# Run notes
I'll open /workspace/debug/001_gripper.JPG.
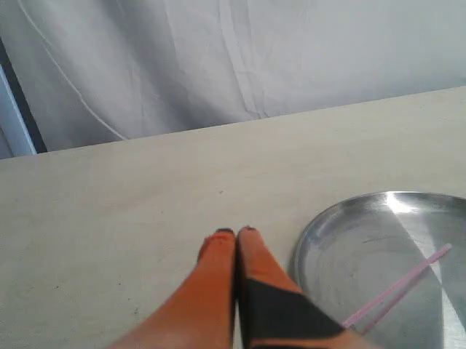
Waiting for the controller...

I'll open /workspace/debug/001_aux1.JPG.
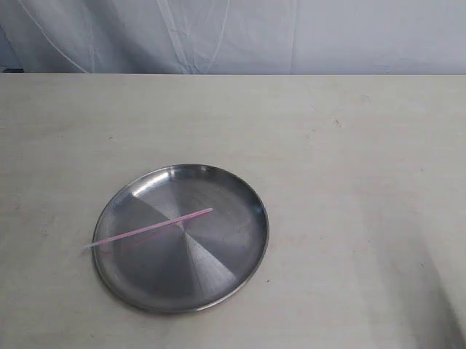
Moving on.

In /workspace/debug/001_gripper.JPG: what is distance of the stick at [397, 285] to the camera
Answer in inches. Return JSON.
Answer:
{"answer_in": 12.7}
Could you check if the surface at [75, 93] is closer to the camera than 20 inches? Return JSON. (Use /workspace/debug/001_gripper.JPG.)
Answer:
{"answer": false}
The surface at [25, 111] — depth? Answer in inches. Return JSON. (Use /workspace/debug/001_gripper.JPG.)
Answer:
{"answer_in": 25.8}
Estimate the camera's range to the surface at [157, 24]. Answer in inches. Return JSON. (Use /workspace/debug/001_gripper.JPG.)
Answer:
{"answer_in": 24.4}
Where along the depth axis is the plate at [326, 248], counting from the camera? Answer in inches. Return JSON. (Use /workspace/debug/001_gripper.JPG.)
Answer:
{"answer_in": 14.3}
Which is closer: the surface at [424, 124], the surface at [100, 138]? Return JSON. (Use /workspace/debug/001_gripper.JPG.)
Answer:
{"answer": "surface at [424, 124]"}
